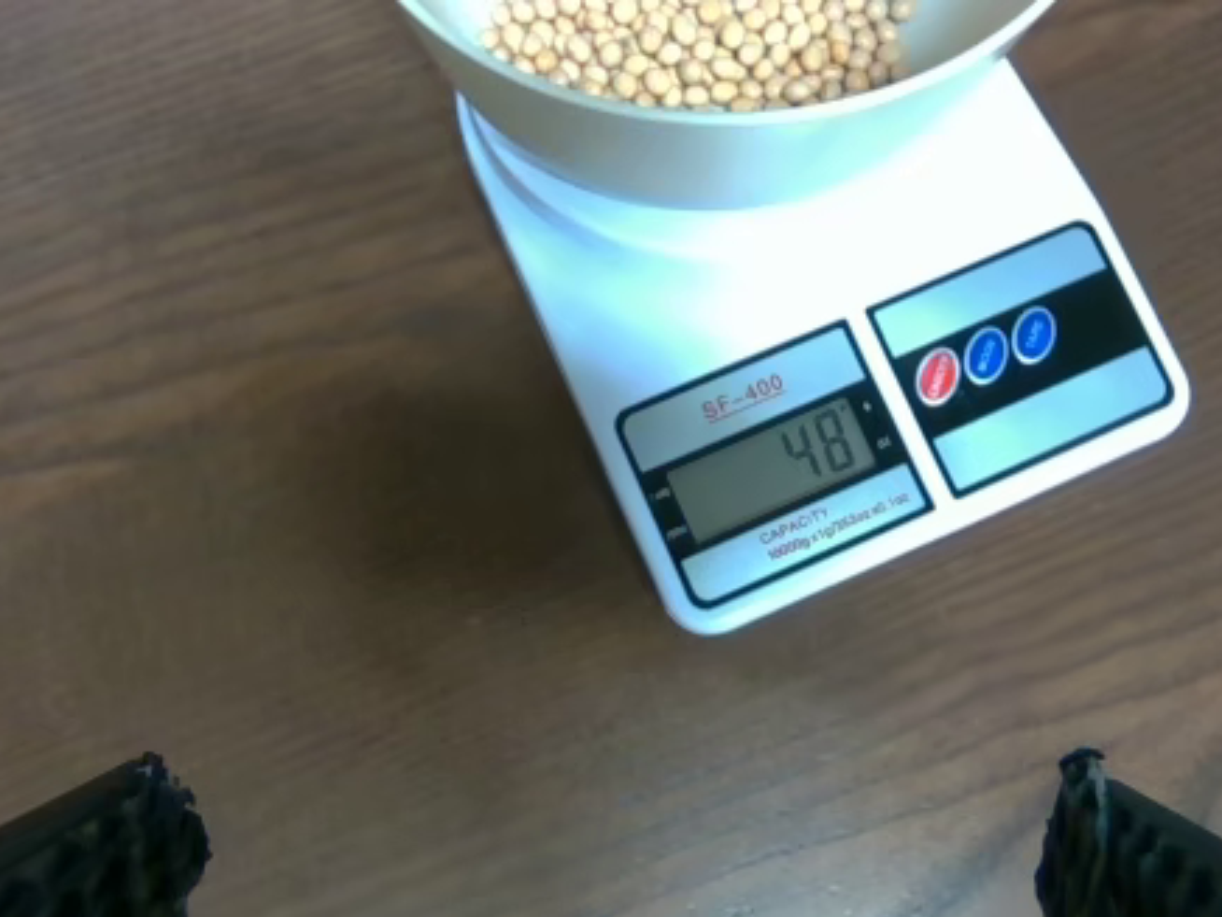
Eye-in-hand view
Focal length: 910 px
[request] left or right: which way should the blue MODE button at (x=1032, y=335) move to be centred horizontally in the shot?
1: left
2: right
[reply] 1
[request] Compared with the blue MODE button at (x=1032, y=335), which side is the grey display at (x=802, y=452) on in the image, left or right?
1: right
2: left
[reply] 2
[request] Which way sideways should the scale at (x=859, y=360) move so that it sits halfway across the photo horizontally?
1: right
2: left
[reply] 2
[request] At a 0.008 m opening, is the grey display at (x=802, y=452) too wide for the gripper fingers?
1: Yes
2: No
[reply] 1
